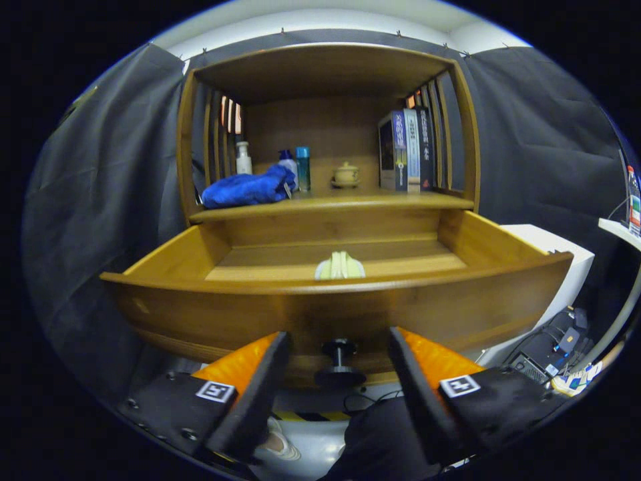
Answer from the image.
Q1. Given the drawer at 344,304 and the countertop at 331,204, return the one farther from the camera.
A1. countertop

Q2. Straight-line distance, the blue cloth at 248,187 to pixel 275,99, in millimetres? Leave out the unit.
A2. 472

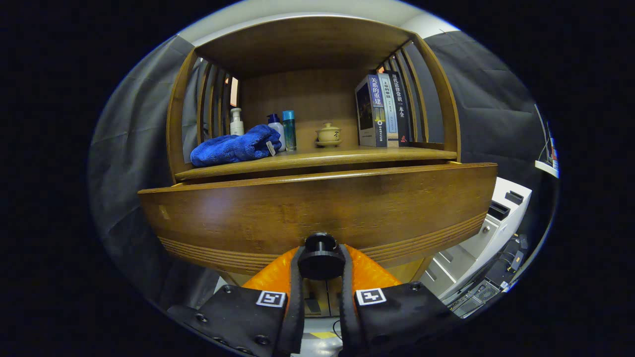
Q3. Given the tabletop at 317,157 and the drawer knob at 321,258, return the one farther from the camera.
A3. tabletop

Q4. Straight-line distance, the drawer knob at 321,258 to the small lidded cup at 328,135, in millimetres? Leave out the unit.
A4. 449

